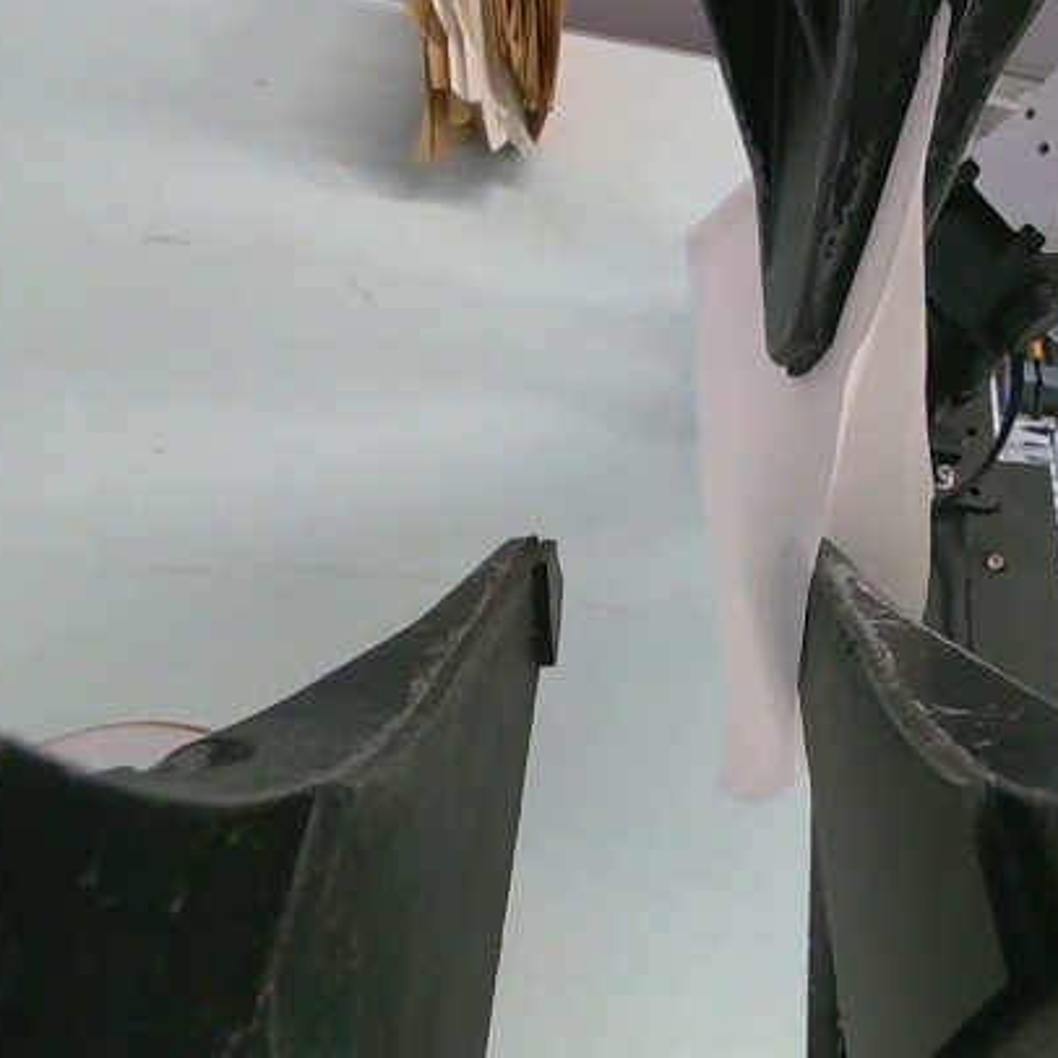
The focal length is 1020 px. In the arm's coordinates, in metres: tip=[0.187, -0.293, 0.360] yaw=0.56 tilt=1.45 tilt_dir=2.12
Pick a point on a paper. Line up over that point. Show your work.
Paper: pixel (811, 457)
Spot straight below the gripper: (561, 907)
Error right in the picture ≈ 0.019 m
Error up in the picture ≈ 0.011 m
Picture right, in the arm's axes = (cos(yaw), sin(yaw)) = (cos(0.56), sin(0.56)) = (0.847, 0.531)
Picture up, in the arm's axes = (-sin(yaw), cos(yaw)) = (-0.531, 0.847)
Move = error right × picture right + error up × picture up = 0.019 × (0.847, 0.531) + 0.011 × (-0.531, 0.847) = (0.010, 0.019) m
Goal = tip + move = (0.187, -0.293) + (0.010, 0.019) = (0.197, -0.274) m
Length of the move = √(0.010² + 0.019²) = 0.021 m
Lined up before the move (within 0.02 m)? 0.021 ≥ 0.02, so no
